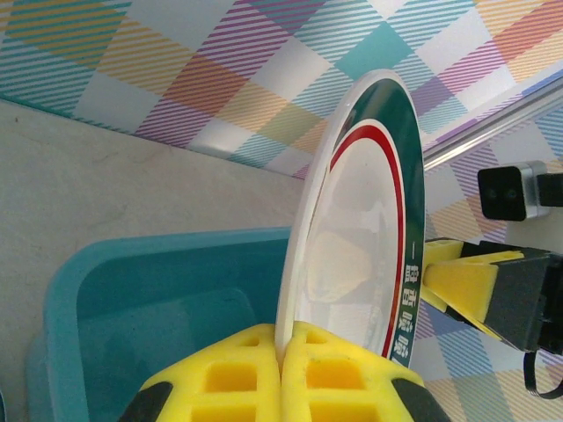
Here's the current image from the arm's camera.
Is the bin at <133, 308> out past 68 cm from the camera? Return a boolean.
False
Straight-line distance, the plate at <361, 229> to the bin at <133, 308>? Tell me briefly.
32 cm or so.
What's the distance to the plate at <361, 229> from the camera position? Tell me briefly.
17 cm, roughly.
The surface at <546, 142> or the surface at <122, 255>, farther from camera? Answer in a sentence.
The surface at <546, 142>, it's more distant.
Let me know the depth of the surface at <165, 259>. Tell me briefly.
About 28 cm.
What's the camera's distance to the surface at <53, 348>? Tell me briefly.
19 cm.
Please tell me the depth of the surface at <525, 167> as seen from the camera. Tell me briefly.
24 cm or so.
